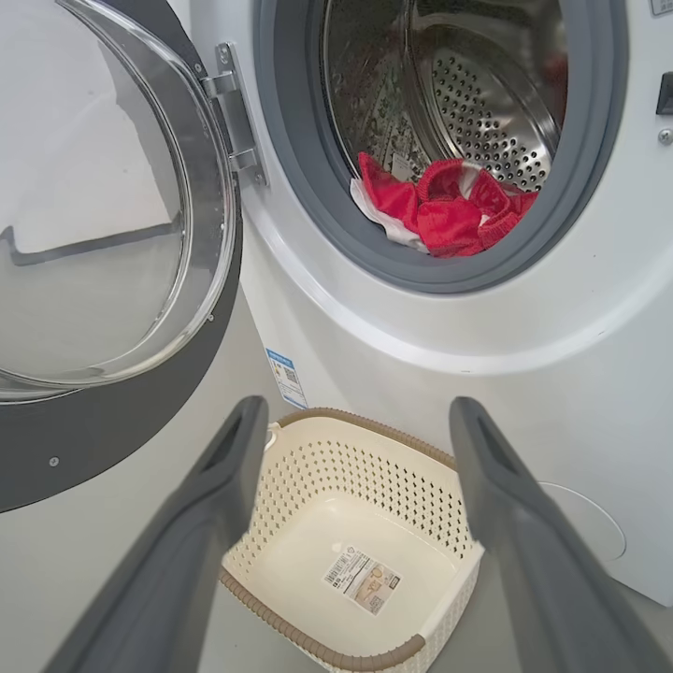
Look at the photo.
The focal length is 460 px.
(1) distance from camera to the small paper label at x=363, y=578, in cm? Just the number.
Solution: 50.0
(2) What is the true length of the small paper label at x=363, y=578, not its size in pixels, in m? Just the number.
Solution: 0.070
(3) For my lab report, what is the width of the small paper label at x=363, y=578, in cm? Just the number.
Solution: 4.7
